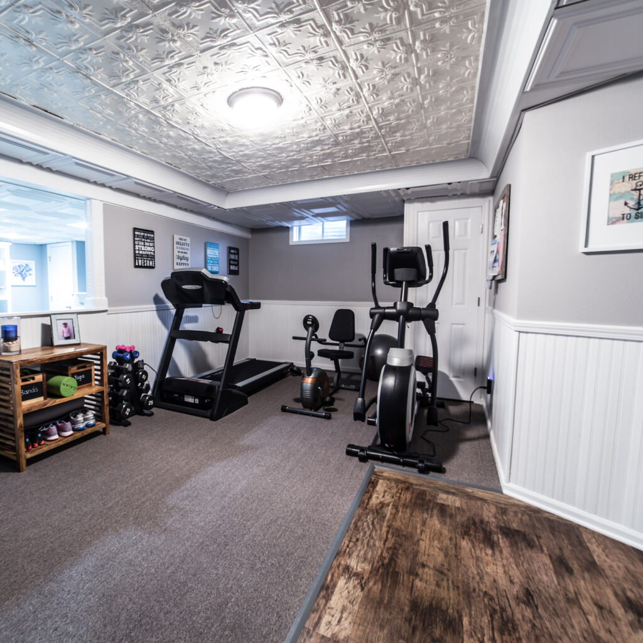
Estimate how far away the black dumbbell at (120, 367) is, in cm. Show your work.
Edges: (107, 366), (131, 369)
True span: about 23.1 cm
Span in the image = sqrt((131 - 107)^2 + (369 - 366)^2) = 24 px
Focal length: about 340 px
Distance from the camera = focal length * true span / span in the image = 340 * 23.1 / 24 = 327.3 cm
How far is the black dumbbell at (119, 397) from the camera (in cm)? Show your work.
Edges: (108, 396), (131, 396)
True span: about 21.0 cm
Span in the image = 131 - 108 = 23 px
Distance from the camera = focal length * true span / span in the image = 340 * 21.0 / 23 = 310.4 cm
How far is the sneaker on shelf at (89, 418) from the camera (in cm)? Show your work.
Edges: (84, 406), (91, 427)
True span: about 18.0 cm
Span in the image = sqrt((91 - 84)^2 + (427 - 406)^2) = 22 px
Distance from the camera = focal length * true span / span in the image = 340 * 18.0 / 22 = 278.2 cm
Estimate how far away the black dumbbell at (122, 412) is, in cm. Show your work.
Edges: (109, 413), (134, 413)
True span: about 23.5 cm
Span in the image = 134 - 109 = 25 px
Distance from the camera = focal length * true span / span in the image = 340 * 23.5 / 25 = 319.6 cm
